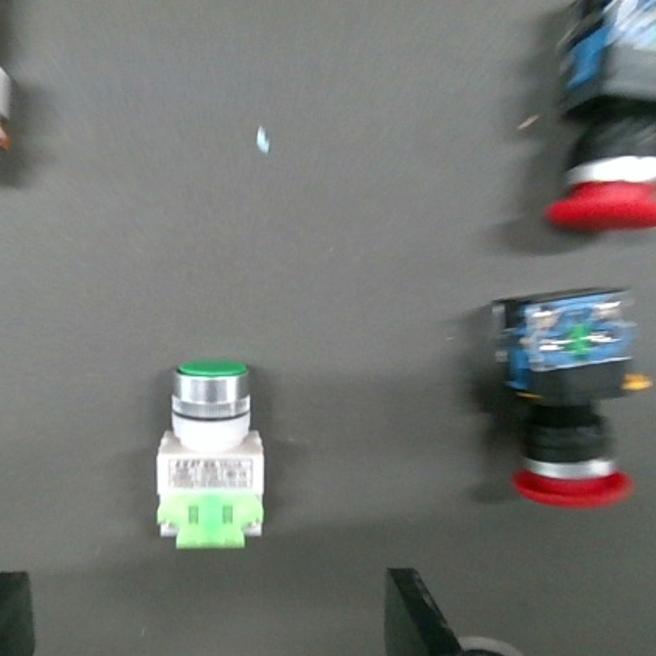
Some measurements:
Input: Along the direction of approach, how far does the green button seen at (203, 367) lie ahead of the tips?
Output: 5.7 cm
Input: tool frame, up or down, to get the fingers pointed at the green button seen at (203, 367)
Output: up
